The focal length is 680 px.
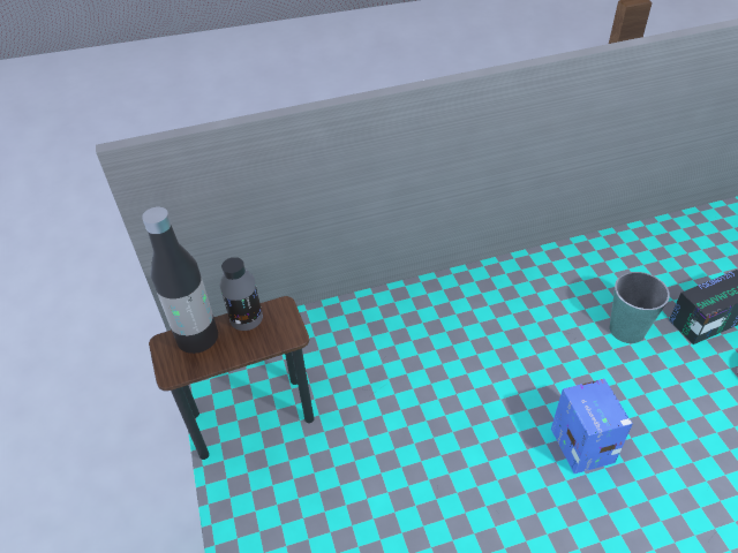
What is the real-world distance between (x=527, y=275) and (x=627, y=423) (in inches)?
16.45

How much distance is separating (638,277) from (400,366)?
0.44 metres

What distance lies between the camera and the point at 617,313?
1.16 meters

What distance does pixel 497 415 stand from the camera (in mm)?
1105

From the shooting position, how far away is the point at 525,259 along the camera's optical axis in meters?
1.35

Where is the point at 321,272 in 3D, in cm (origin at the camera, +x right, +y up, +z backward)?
(-8.7, 0.7, -124.5)

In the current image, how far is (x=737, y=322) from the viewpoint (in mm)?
1202

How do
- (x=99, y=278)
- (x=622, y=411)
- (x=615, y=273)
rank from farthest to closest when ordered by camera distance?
1. (x=99, y=278)
2. (x=615, y=273)
3. (x=622, y=411)

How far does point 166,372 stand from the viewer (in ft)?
3.08

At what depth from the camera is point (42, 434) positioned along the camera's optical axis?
2040mm

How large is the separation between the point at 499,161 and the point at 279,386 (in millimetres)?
542

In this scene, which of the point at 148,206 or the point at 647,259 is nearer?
the point at 148,206

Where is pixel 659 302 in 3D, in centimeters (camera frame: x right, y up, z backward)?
(49.4, -4.4, -116.2)

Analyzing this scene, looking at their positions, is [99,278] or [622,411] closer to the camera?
[622,411]

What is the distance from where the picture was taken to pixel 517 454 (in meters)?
1.05

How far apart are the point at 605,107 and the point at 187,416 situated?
0.85 metres

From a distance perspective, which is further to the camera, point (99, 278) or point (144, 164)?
point (99, 278)

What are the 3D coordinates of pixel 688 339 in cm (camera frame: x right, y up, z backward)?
(55.9, -11.0, -119.2)

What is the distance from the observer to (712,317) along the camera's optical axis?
1142 millimetres

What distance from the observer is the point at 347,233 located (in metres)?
1.20

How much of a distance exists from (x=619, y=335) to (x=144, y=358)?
1569 millimetres

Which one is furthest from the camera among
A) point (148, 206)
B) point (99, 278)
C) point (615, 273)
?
point (99, 278)

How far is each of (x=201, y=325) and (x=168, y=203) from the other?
0.23 m
